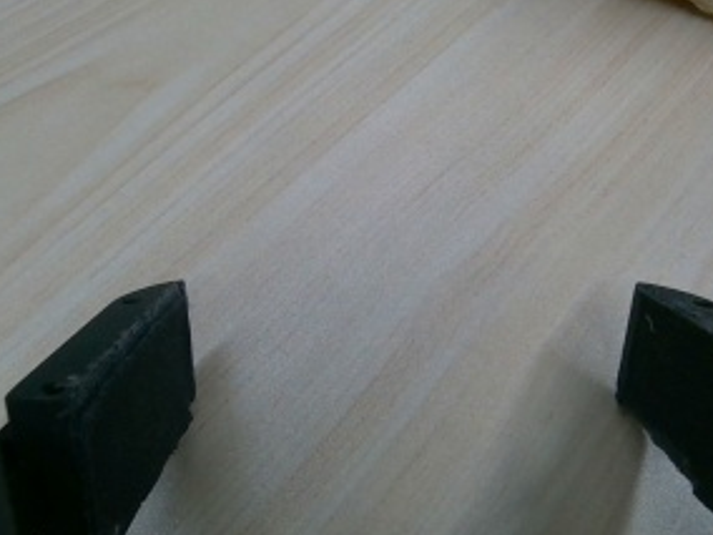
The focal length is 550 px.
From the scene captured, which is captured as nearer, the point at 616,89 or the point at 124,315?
the point at 124,315

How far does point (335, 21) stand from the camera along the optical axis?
158 millimetres

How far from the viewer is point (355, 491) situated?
0.318ft

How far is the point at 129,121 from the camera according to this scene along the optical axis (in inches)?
5.49

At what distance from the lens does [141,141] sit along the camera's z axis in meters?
0.136

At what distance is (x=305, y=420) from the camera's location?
0.338 feet

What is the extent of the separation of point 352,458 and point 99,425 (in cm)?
4.9

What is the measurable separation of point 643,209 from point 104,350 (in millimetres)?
116

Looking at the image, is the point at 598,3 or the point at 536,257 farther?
the point at 598,3

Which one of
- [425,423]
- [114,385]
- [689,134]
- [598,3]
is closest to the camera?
[114,385]

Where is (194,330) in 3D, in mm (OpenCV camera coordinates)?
(-33, 13, 112)

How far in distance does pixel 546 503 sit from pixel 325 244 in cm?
6.7

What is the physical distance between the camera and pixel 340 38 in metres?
0.154

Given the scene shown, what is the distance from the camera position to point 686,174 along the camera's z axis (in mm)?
131

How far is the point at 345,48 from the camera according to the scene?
15.2 cm

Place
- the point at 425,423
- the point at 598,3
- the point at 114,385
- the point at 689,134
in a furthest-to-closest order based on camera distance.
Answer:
the point at 598,3
the point at 689,134
the point at 425,423
the point at 114,385

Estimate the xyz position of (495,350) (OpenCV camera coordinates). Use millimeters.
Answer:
(28, 17, 109)

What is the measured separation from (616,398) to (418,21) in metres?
0.114

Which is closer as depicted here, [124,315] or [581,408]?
[124,315]

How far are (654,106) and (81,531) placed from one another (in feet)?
0.501

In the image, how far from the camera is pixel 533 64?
5.86 inches

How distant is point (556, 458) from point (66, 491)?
8.0 centimetres

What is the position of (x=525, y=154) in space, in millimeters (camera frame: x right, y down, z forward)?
(42, -28, 134)
